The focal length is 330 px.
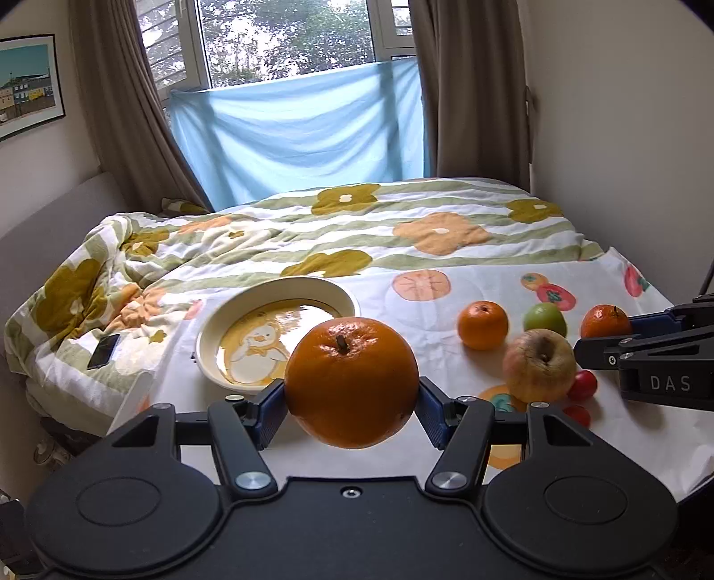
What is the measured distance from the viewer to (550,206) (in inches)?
39.76

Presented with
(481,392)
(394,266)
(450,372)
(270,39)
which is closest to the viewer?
(481,392)

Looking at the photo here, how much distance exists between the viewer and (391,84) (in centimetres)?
135.0

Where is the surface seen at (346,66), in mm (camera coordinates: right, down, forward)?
(-22, -1192, 1314)

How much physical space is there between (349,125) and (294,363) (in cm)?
164.0

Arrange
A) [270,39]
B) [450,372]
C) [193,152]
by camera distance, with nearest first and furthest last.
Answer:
[450,372], [270,39], [193,152]

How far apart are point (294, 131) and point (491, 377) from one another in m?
1.57

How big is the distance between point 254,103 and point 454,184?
3.448 ft

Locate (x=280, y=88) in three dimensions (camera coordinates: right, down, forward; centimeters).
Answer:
(-34.6, -108.3, 134.6)

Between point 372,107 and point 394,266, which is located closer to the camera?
point 394,266

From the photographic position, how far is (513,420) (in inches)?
3.62

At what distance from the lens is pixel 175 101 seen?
1.31 metres

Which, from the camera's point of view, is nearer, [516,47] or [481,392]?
[481,392]

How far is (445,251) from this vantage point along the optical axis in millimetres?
880

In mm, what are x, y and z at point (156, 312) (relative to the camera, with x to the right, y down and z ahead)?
(-570, 7, 857)

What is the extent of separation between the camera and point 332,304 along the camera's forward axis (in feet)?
1.39

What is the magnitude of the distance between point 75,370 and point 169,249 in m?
0.61

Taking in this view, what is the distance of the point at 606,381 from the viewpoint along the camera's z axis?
0.28m

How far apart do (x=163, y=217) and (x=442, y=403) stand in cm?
181.8

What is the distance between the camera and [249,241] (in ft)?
3.60

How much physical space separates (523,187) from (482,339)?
56.12 inches

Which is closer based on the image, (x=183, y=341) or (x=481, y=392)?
(x=481, y=392)

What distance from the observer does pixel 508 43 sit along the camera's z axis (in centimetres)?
102.7
